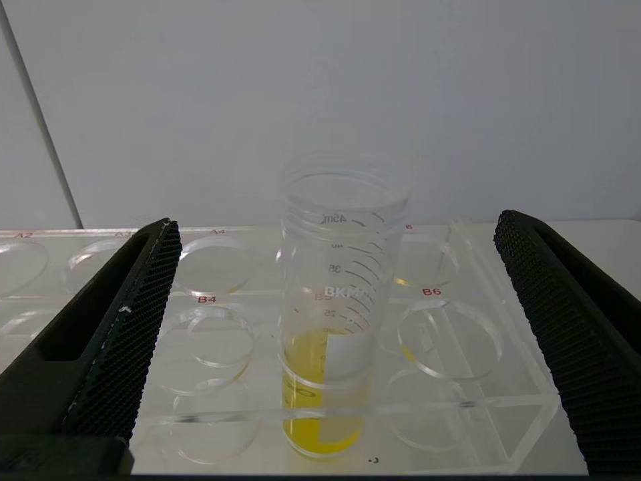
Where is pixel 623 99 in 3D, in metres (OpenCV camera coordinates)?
(0.178, -0.083, 0.263)

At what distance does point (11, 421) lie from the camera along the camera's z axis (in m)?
0.06

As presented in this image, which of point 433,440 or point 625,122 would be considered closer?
point 433,440

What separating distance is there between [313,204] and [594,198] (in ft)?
0.64

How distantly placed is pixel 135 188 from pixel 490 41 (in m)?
0.22

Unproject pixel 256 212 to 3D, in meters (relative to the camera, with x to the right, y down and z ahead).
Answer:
(-0.042, -0.018, 0.281)

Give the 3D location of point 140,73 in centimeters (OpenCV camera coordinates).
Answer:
(-9.4, -8.7, 22.4)

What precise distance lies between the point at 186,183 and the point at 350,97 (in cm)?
11.1

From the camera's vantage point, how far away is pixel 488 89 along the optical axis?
25.0 centimetres

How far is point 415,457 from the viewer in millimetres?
165

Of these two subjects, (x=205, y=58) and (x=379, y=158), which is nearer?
(x=205, y=58)

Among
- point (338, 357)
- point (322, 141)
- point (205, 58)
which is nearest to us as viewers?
point (338, 357)

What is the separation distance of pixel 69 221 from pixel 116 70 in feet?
0.35

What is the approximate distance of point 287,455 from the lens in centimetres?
15.9

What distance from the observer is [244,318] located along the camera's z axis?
210mm

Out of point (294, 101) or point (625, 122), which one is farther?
point (625, 122)

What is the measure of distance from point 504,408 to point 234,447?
11.5cm

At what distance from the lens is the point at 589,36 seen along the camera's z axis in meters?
0.24

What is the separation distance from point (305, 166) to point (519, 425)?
176 mm

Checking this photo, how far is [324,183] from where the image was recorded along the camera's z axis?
27.5 cm

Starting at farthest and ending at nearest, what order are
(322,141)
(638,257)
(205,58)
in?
(638,257), (322,141), (205,58)

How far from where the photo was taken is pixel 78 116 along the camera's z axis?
0.767 feet

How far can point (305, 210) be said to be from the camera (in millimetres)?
275
